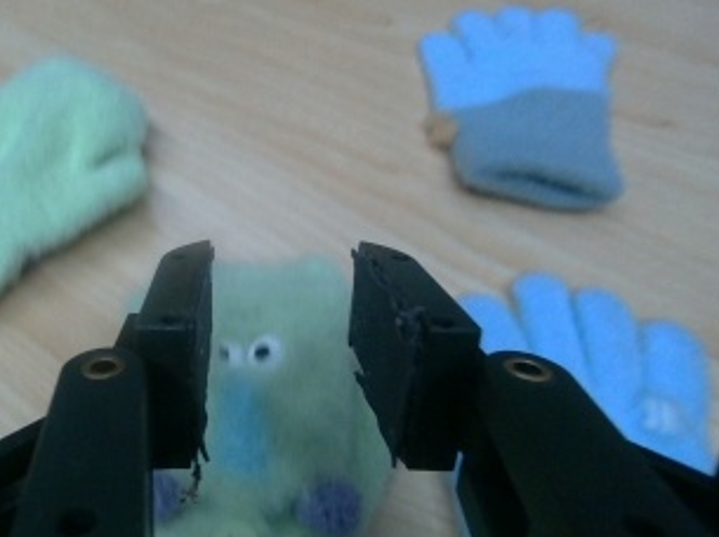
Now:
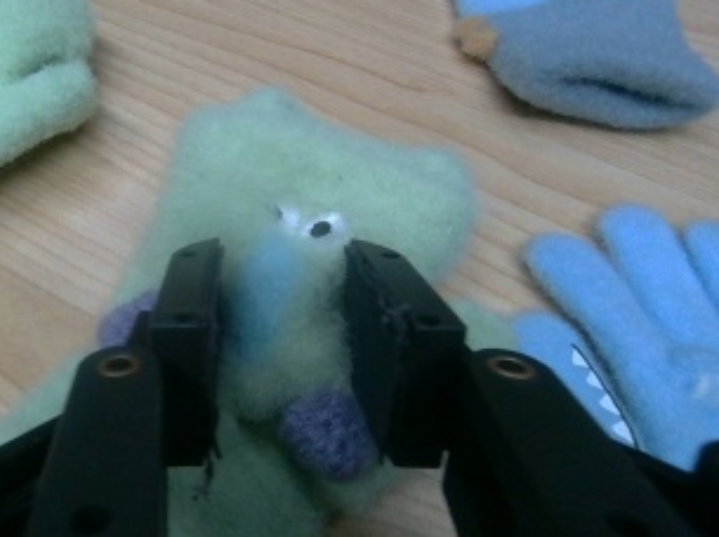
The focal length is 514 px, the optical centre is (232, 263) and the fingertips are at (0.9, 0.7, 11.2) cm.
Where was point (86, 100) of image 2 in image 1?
[139, 182]
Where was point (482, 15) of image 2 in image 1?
[449, 110]
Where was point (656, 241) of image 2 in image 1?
[552, 302]
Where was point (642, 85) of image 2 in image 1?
[558, 180]
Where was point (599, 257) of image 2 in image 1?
[507, 313]
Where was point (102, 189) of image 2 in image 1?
[150, 247]
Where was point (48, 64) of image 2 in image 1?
[113, 158]
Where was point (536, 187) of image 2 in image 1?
[473, 254]
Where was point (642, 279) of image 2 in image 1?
[535, 331]
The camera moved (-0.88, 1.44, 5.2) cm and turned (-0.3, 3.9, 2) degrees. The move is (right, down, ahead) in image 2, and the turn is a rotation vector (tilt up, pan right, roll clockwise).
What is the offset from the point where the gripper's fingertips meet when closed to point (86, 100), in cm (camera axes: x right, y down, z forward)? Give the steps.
Same point in image 1: (139, 182)
Lens distortion: small
Corrected for the turn = (139, 182) rotated by (0.3, -3.9, -2) degrees = (99, 182)
Parallax in y = 182 − 100 = 82 px
Pixels from centre = 182 − 263 = -81 px
Depth = (focal length × move down − pixels from centre × move ahead) ÷ parallax = (514 × 1.44 − (-81) × 5.2) ÷ 82 = (740.16 − (-421.2)) ÷ 82 = 1161.36 ÷ 82 = 14.2 cm
Right of the camera = (x − centre x) × depth ÷ focal length = (86 − 232) × 14.2 ÷ 514 = -4.0 cm
Down from the camera = (y − centre y) × depth ÷ focal length = (100 − 263) × 14.2 ÷ 514 = -4.5 cm
Offset = (right, down, depth) − fingertips = (-4.0, -4.5, 14.2) − (0.9, 0.7, 11.2) = (-4.9, -5.2, 3.0) cm
Between the fingers? no
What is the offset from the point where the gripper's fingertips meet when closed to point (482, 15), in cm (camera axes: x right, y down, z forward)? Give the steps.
Same point in image 1: (449, 110)
Lens distortion: small
Corrected for the turn = (449, 110) rotated by (0.3, -3.9, -2) degrees = (404, 104)
Parallax in y = 104 − 15 = 89 px
Pixels from centre = 104 − 263 = -159 px
Depth = (focal length × move down − pixels from centre × move ahead) ÷ parallax = (514 × 1.44 − (-159) × 5.2) ÷ 89 = (740.16 − (-826.8)) ÷ 89 = 1566.96 ÷ 89 = 17.6 cm
Right of the camera = (x − centre x) × depth ÷ focal length = (482 − 232) × 17.6 ÷ 514 = 8.6 cm
Down from the camera = (y − centre y) × depth ÷ focal length = (15 − 263) × 17.6 ÷ 514 = -8.5 cm
Offset = (right, down, depth) − fingertips = (8.6, -8.5, 17.6) − (0.9, 0.7, 11.2) = (7.7, -9.2, 6.4) cm
Between the fingers? no
